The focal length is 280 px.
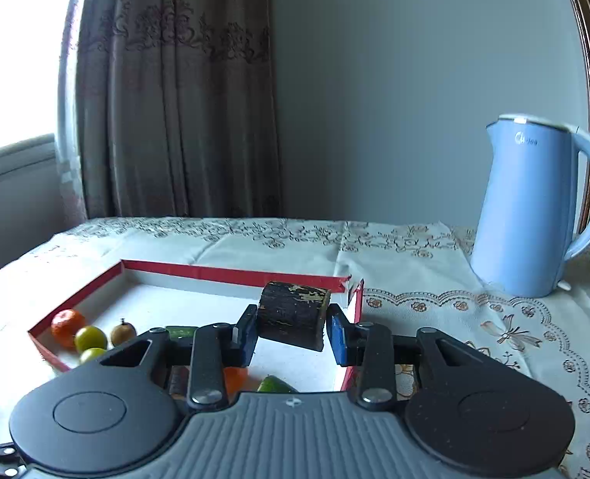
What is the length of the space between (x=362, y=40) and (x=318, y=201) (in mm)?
706

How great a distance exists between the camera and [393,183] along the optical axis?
3.347 ft

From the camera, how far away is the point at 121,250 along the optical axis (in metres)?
0.467

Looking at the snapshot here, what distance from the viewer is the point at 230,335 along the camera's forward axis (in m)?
0.094

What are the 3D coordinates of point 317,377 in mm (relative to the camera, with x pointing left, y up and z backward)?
(-18, -113, -217)

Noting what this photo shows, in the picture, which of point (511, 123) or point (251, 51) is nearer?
point (511, 123)

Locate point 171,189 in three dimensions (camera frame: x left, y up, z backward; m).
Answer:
(0.411, 0.169, -0.897)

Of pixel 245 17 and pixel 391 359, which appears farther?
pixel 245 17

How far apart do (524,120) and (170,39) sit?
3.247 ft

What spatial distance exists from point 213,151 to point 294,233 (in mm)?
674

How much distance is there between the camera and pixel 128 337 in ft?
0.759

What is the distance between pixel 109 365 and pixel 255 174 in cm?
124.3

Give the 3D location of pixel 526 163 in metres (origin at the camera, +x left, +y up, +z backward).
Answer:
(-0.282, 0.094, -0.260)

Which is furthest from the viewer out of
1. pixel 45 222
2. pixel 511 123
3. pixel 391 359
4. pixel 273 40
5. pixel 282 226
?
pixel 273 40

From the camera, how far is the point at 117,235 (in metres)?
0.536

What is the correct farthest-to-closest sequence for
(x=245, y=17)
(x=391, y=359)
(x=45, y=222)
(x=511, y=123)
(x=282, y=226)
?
(x=245, y=17) → (x=45, y=222) → (x=282, y=226) → (x=511, y=123) → (x=391, y=359)

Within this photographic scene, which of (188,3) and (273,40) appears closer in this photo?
(188,3)

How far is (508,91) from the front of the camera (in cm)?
63.2

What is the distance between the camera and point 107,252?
46.3 cm

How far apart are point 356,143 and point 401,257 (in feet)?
2.475

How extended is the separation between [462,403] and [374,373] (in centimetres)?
2.4

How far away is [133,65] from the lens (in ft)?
2.200

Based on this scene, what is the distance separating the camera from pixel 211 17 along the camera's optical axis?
0.855m
